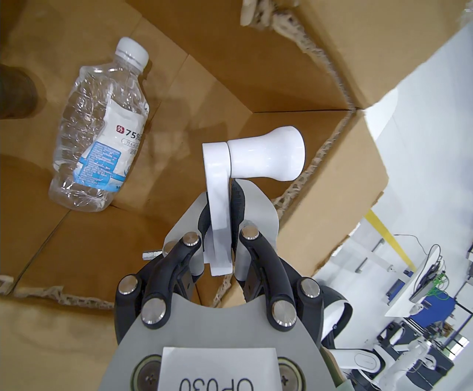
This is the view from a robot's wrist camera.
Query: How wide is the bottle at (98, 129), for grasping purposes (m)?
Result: Approx. 0.081 m.
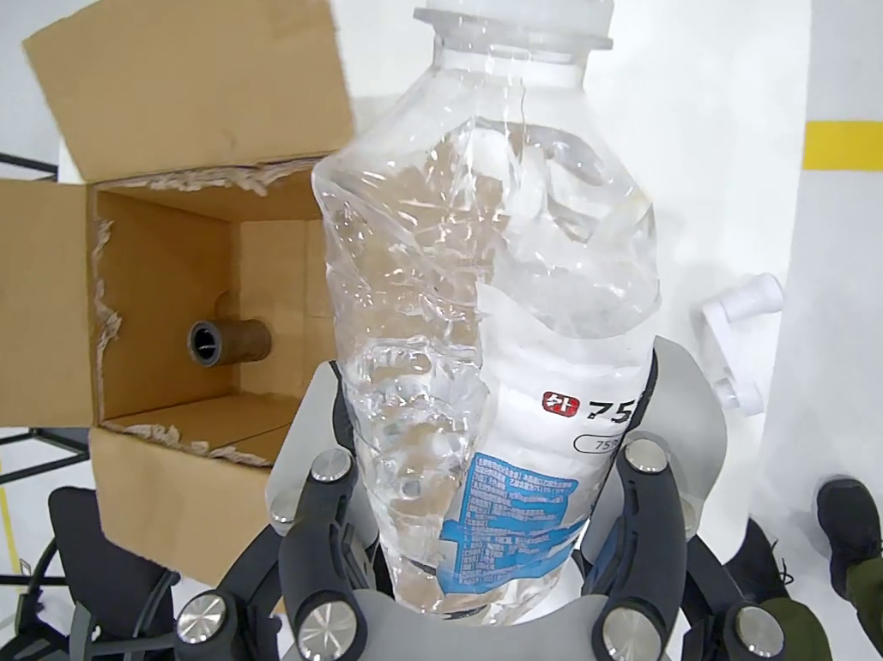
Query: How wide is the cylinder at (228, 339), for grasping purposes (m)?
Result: Approx. 0.049 m.
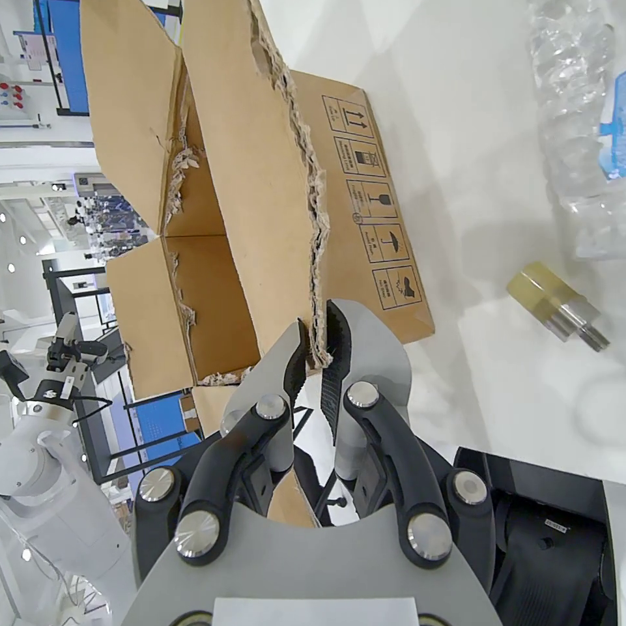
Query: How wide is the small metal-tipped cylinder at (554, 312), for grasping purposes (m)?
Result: Approx. 0.026 m.
